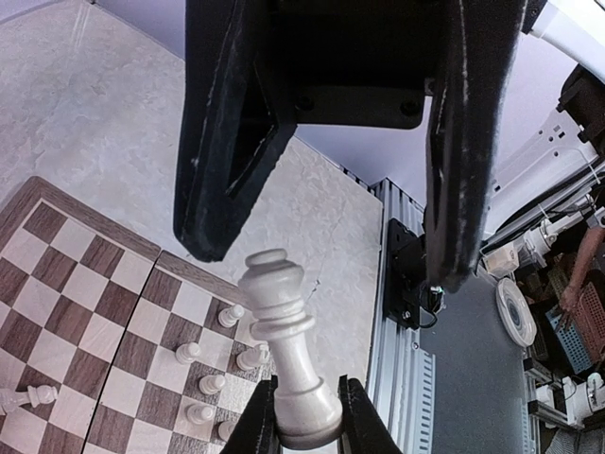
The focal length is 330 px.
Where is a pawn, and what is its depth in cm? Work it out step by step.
Location: (232, 314)
Edge pixels: (219, 322), (244, 310)
Span in the image = sqrt((244 - 219)^2 + (322 - 310)^2) = 28 px
Physical span ≈ 2.4 cm
Depth = focal length * physical span / span in the image = 330 * 2.4 / 28 = 28.3 cm
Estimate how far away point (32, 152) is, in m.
0.258
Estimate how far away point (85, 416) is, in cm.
17.0
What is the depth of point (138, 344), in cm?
22.3
